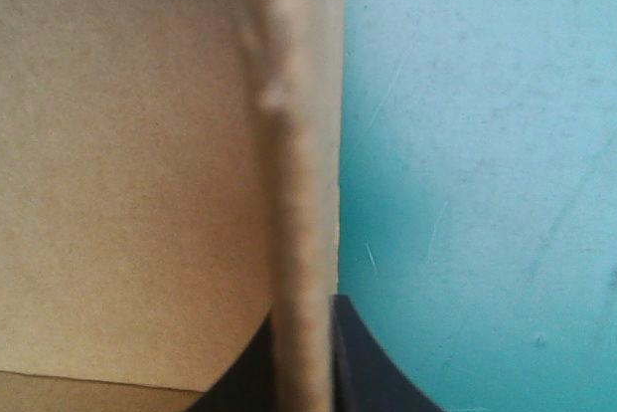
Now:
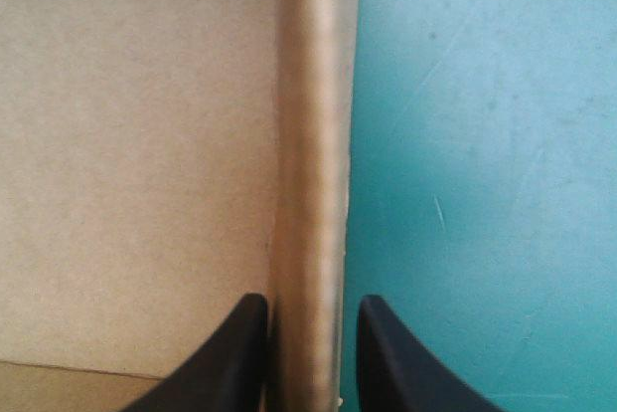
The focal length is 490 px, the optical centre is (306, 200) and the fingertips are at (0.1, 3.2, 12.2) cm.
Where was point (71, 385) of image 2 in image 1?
[77, 395]
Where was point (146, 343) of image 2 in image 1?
[146, 358]
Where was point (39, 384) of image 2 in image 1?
[44, 396]
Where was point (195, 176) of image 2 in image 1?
[180, 207]
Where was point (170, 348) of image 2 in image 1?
[169, 362]
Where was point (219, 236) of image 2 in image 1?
[209, 263]
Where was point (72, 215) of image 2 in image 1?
[58, 244]
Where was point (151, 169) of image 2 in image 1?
[134, 200]
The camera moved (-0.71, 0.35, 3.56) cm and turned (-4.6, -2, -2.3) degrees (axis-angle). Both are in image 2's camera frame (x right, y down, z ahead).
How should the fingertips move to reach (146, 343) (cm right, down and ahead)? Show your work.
Match in image 1: (146, 358)
Lens distortion: too large to triangulate
Estimated depth ~ 18.7 cm
Right of the camera = (x - centre x) * depth / focal length = (146 - 306) * 18.7 / 490 = -6.1 cm
Down from the camera = (y - centre y) * depth / focal length = (343 - 200) * 18.7 / 490 = 5.5 cm
Offset = (right, down, depth) - fingertips = (-6.1, 5.5, 18.7) - (0.1, 3.2, 12.2) = (-6.2, 2.3, 6.5) cm
Would the fingertips close on that exact spot? no
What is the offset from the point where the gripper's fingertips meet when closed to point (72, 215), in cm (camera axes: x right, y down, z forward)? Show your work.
Match in image 1: (58, 244)
Lens distortion: too large to triangulate
Estimated depth ~ 17.8 cm
Right of the camera = (x - centre x) * depth / focal length = (72 - 306) * 17.8 / 490 = -8.5 cm
Down from the camera = (y - centre y) * depth / focal length = (215 - 200) * 17.8 / 490 = 0.5 cm
Offset = (right, down, depth) - fingertips = (-8.5, 0.5, 17.8) - (0.1, 3.2, 12.2) = (-8.6, -2.7, 5.6) cm
Would the fingertips close on that exact spot? no
